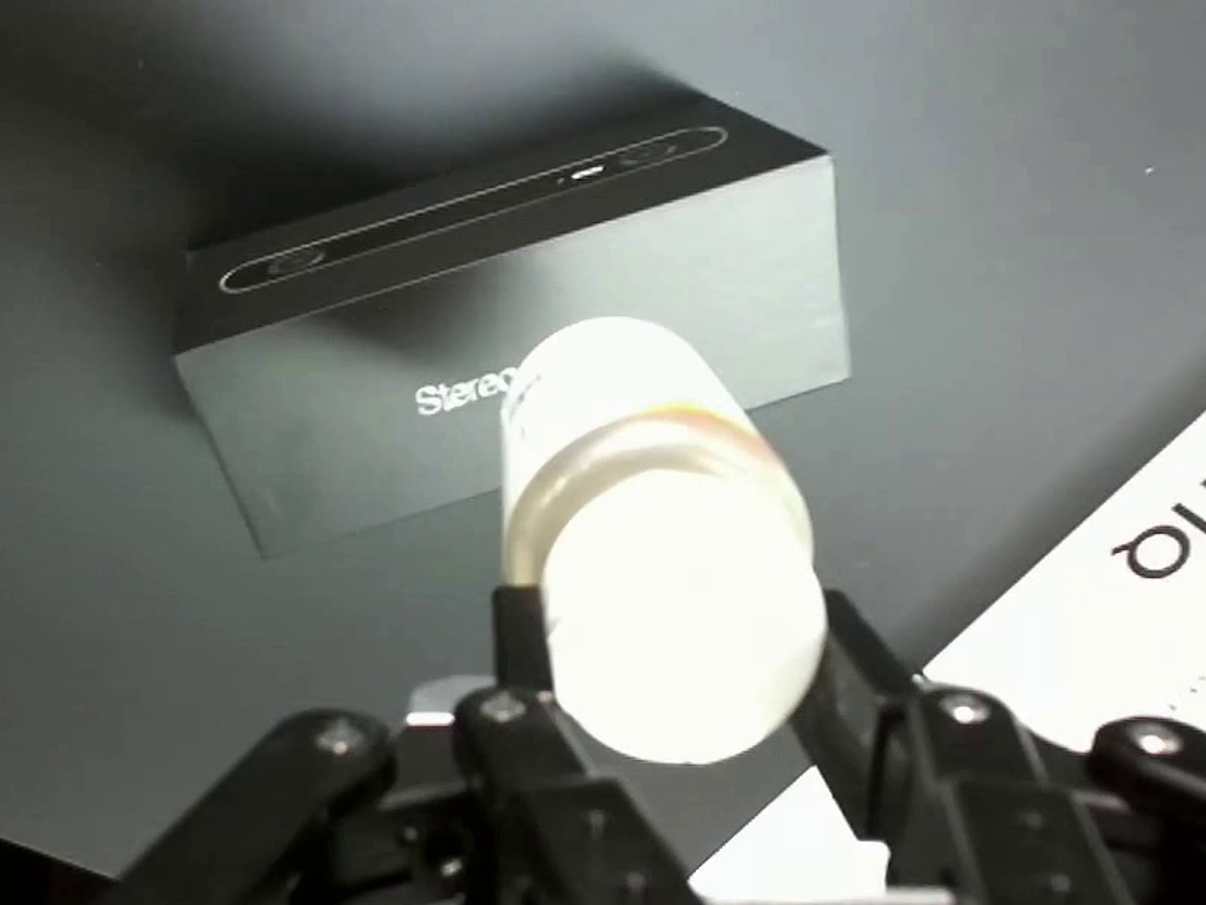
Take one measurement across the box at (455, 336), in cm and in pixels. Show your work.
Real size ≈ 19.7 cm
Endpoints: (200, 414), (834, 222)
Apparent size = √((834 - 200)² + (414 - 222)²) = 662 px
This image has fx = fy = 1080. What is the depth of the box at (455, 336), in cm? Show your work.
Distance = focal length × real size / apparent size = 1080 × 19.7 / 662 = 32.1 cm
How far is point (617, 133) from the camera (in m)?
0.384
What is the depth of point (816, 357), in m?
0.348
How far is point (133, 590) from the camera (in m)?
0.464
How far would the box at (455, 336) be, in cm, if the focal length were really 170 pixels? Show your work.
Distance = focal length × real size / apparent size = 170 × 19.7 / 662 = 5.1 cm
